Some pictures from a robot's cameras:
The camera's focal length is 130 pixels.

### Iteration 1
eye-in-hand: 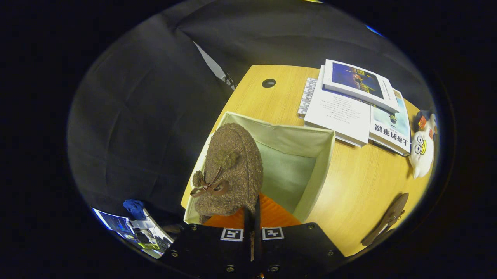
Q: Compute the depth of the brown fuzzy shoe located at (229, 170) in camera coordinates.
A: 0.121 m

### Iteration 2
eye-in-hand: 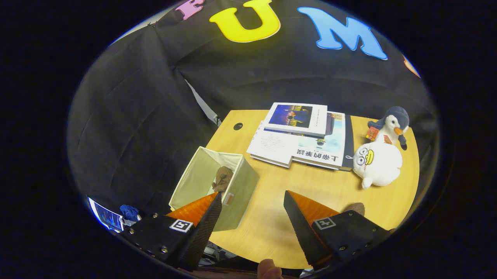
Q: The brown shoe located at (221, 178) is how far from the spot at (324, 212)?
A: 0.432 m
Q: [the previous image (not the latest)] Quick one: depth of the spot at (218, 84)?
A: 0.826 m
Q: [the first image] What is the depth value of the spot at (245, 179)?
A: 0.113 m
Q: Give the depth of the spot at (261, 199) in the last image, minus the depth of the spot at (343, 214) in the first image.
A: 0.186 m
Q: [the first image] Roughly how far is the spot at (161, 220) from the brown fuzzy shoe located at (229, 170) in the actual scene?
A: 1.167 m
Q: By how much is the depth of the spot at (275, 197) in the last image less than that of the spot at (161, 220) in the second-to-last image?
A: 0.274 m
